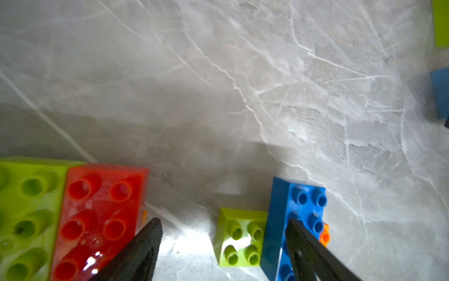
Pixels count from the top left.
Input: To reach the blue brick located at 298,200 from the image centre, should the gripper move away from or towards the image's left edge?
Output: away from
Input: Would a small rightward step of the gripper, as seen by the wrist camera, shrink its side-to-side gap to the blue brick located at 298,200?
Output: yes
